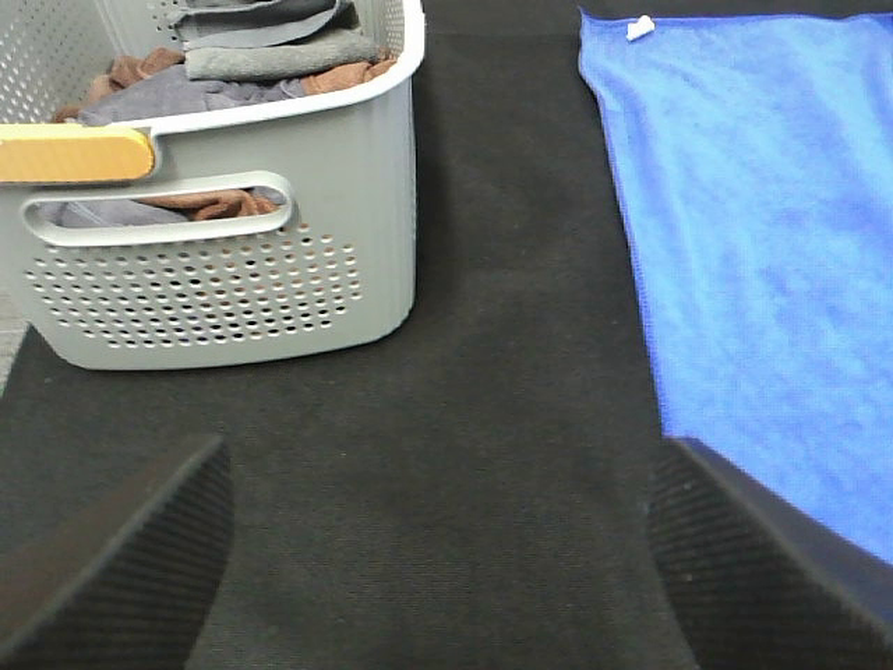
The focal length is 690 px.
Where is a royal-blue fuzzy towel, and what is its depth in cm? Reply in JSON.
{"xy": [748, 124], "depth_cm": 58.4}
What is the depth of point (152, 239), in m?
0.331
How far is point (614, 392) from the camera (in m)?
0.417
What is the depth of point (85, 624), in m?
0.073
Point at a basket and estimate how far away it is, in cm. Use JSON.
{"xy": [309, 278], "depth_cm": 37.6}
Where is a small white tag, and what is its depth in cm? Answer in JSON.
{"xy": [643, 27], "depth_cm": 68.7}
